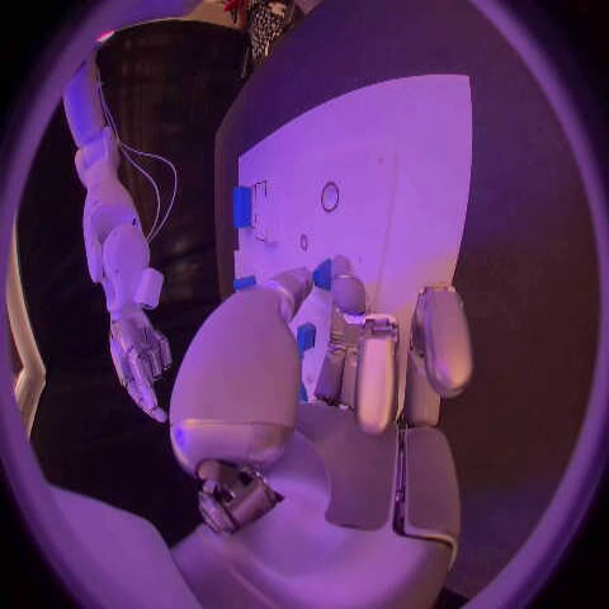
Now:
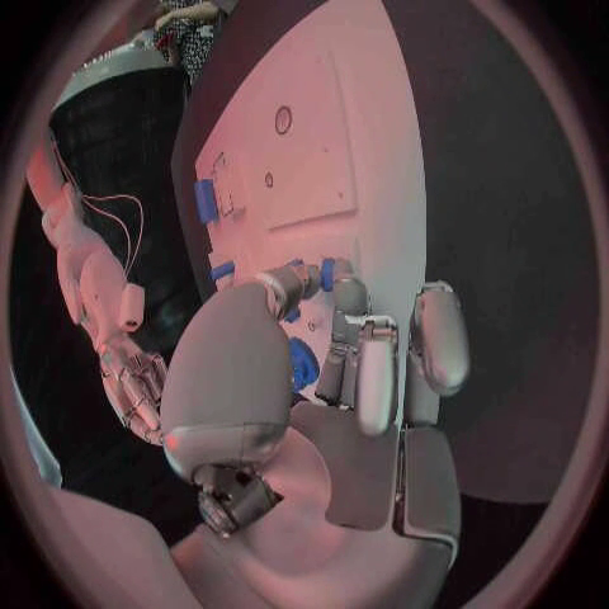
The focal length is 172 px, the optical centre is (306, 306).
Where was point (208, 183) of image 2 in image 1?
[247, 192]
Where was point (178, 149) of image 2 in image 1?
[225, 128]
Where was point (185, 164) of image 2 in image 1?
[230, 150]
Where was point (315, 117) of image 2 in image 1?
[360, 217]
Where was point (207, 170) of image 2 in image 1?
[248, 179]
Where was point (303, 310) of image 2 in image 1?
[307, 359]
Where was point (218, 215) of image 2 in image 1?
[251, 229]
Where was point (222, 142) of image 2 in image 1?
[268, 163]
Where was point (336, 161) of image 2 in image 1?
[367, 276]
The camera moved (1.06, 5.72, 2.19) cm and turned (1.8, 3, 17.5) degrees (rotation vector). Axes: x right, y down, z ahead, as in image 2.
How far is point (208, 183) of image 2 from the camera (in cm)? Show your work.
Match in image 1: (247, 192)
Lens distortion: too large to triangulate
Estimated depth ≈ 22.3 cm
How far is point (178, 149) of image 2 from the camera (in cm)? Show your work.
Match in image 1: (225, 128)
Lens distortion: too large to triangulate
Estimated depth ≈ 32.6 cm
